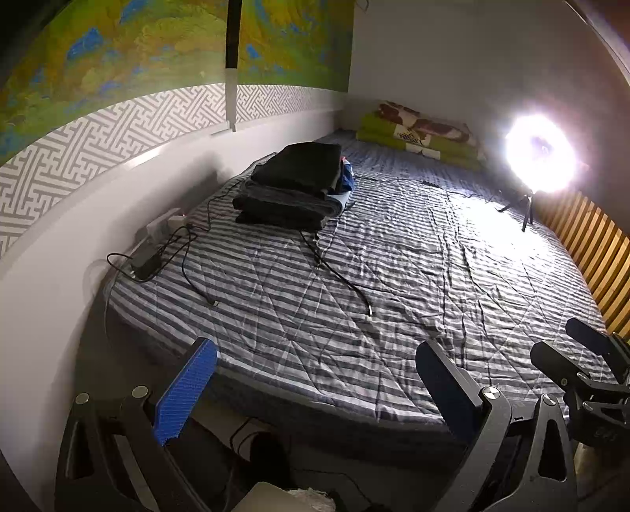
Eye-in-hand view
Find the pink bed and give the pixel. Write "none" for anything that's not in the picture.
none

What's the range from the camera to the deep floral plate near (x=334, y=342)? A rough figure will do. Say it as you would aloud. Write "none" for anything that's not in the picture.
none

